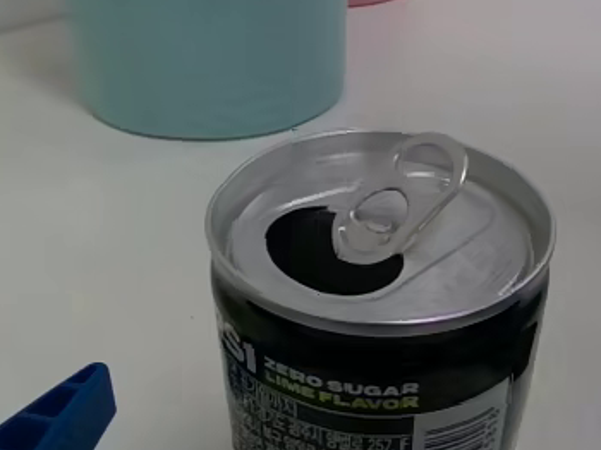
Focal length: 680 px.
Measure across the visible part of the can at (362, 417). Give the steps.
Physical size: about 4.7 cm
Endpoints: (231, 432), (524, 399)
Apparent size = sqrt((524 - 231)^2 + (432 - 399)^2) = 295 px
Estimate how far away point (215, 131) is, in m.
0.344
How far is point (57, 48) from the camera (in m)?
0.458
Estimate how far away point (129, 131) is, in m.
0.353
